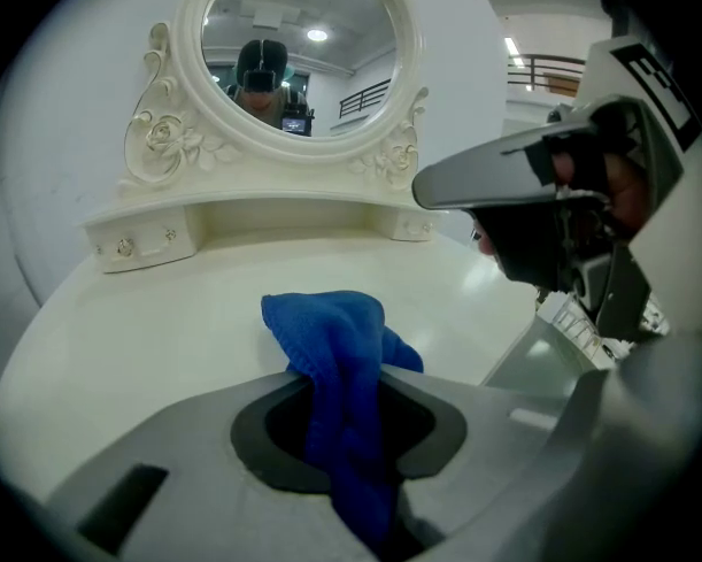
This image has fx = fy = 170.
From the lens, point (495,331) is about 18 centimeters away.
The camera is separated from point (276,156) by 27 centimeters.
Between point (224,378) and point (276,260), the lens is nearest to point (224,378).
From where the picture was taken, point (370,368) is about 9 centimeters away.
